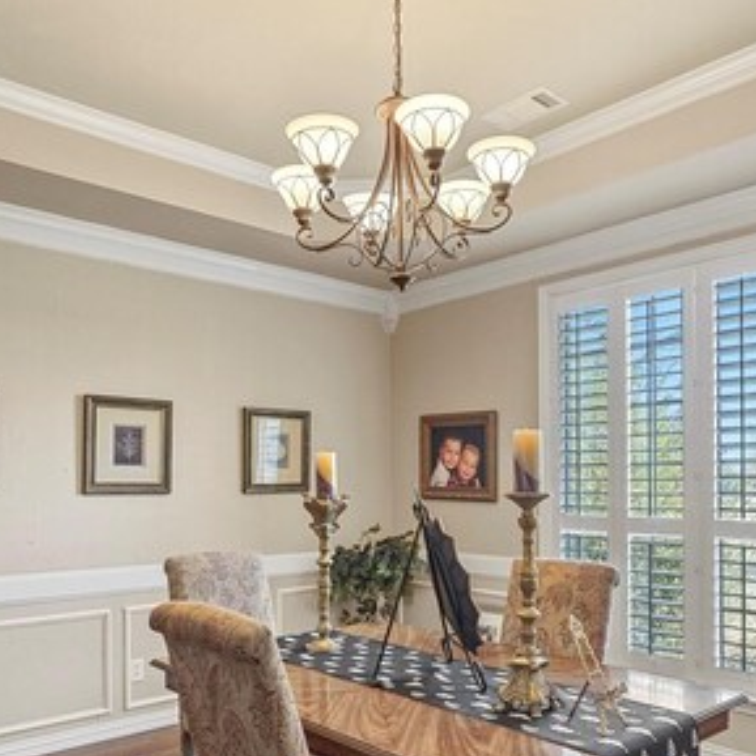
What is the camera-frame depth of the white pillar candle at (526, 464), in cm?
194.0
